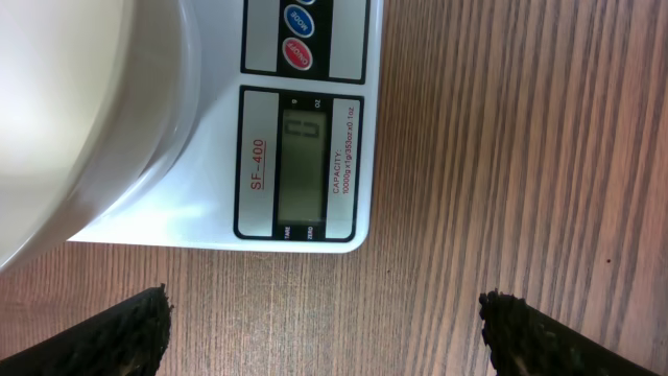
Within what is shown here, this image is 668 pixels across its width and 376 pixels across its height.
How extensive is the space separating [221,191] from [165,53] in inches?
2.71

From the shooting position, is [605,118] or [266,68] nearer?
[266,68]

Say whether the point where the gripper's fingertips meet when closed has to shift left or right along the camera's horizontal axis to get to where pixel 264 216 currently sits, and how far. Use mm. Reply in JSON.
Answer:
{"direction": "left", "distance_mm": 31}

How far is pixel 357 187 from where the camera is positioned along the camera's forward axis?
0.157 meters

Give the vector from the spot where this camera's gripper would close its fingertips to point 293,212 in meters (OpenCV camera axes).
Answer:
(-0.018, -0.023, 0.059)

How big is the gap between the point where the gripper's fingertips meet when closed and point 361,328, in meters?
0.095

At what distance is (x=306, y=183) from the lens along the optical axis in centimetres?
15.4

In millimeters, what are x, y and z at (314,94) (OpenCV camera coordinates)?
(-9, -42, 151)

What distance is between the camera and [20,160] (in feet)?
0.444

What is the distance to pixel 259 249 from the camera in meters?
0.154

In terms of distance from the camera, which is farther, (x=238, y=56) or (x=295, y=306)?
(x=295, y=306)

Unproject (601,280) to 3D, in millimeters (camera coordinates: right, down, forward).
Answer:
(145, 50, 182)

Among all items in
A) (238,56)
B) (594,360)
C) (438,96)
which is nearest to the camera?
(594,360)

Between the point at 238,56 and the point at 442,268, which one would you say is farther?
the point at 442,268

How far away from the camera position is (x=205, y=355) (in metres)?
0.178

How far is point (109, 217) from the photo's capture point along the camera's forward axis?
0.149 metres

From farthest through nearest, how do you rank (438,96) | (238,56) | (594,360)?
(438,96) > (238,56) > (594,360)

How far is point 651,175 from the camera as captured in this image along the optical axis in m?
0.178

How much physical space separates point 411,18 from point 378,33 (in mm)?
28

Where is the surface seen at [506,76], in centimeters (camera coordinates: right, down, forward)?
(8.8, -5.7, 17.2)

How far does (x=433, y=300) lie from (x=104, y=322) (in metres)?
0.152

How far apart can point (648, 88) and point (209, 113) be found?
8.67 inches

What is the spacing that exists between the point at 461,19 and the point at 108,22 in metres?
0.158

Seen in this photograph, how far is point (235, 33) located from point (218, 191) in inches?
2.69

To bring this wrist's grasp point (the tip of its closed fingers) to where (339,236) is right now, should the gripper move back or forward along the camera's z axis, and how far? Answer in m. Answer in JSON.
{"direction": "forward", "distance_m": 0.062}

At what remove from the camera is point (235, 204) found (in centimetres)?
15.1

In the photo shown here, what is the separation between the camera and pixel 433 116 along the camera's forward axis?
172 mm
